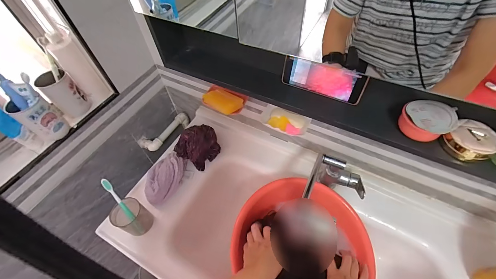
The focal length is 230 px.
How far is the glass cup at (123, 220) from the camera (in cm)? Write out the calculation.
Opposite edges: (116, 204), (146, 232)
Physical size across the view ≈ 11.0 cm
Size in pixels = √((146 − 116)² + (232 − 204)²) = 41 px
Distance from the camera = focal length × physical size ÷ size in pixels = 230 × 11.0 ÷ 41 = 61.7 cm
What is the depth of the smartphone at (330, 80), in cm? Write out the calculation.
Opposite edges: (283, 66), (363, 91)
Physical size across the view ≈ 17.5 cm
Size in pixels = √((363 − 283)² + (91 − 66)²) = 84 px
Distance from the camera = focal length × physical size ÷ size in pixels = 230 × 17.5 ÷ 84 = 47.9 cm
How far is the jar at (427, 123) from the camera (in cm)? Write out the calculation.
Opposite edges: (397, 120), (458, 120)
Physical size across the view ≈ 10.9 cm
Size in pixels = 458 − 397 = 61 px
Distance from the camera = focal length × physical size ÷ size in pixels = 230 × 10.9 ÷ 61 = 41.1 cm
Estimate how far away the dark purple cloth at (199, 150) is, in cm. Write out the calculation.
Opposite edges: (211, 126), (188, 159)
Physical size across the view ≈ 13.2 cm
Size in pixels = √((211 − 188)² + (159 − 126)²) = 40 px
Distance from the camera = focal length × physical size ÷ size in pixels = 230 × 13.2 ÷ 40 = 75.9 cm
